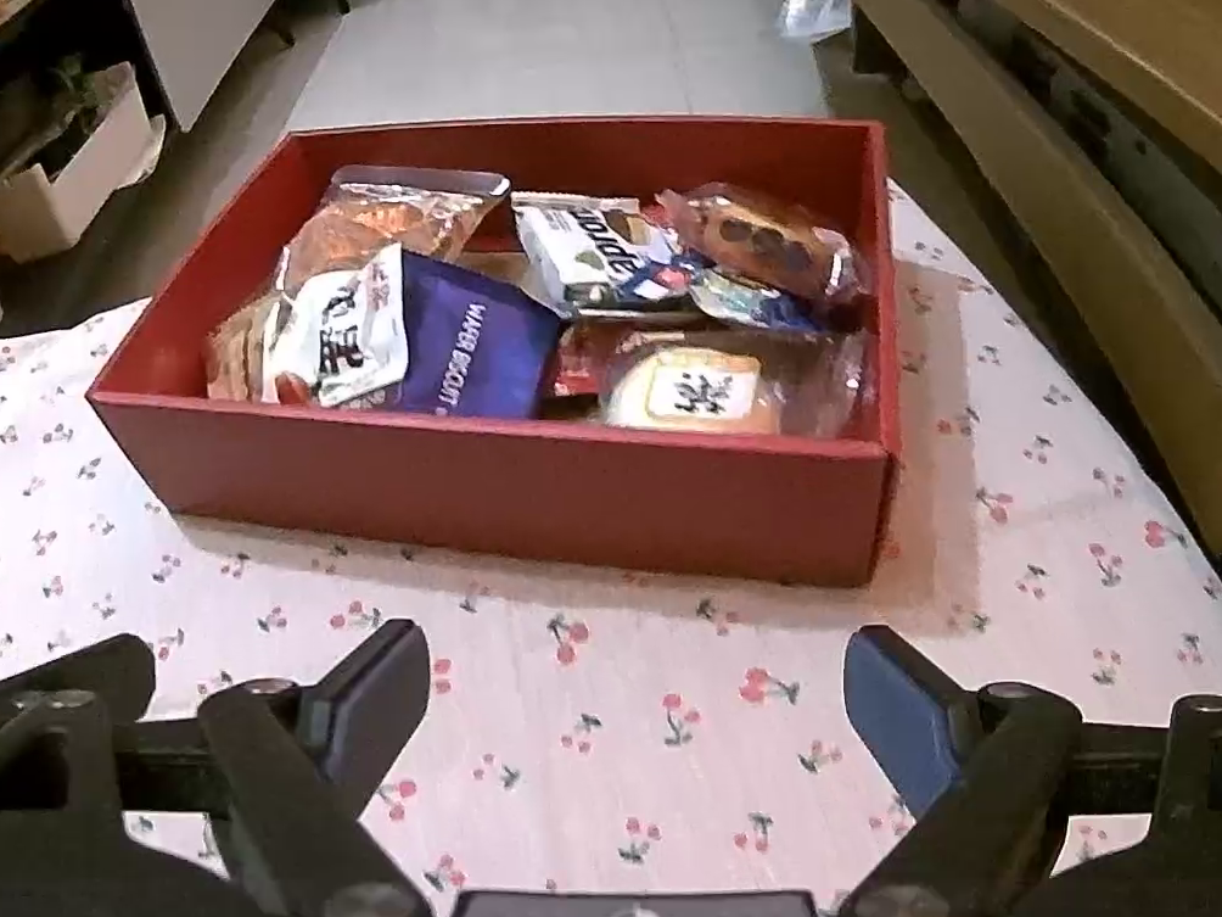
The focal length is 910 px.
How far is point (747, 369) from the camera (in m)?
0.306
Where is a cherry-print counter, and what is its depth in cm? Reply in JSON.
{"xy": [627, 742], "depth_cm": 26.5}
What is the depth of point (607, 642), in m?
0.289
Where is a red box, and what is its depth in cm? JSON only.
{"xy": [505, 492], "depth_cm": 28.4}
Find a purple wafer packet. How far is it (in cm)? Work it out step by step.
Position in the image: (475, 352)
Edge pixels: (404, 332), (552, 353)
Size in the image = √((552 − 404)² + (353 − 332)²) = 149 px
Actual size ≈ 5.7 cm
Depth = focal length × actual size / size in the image = 910 × 5.7 / 149 = 34.8 cm
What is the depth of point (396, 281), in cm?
32.6
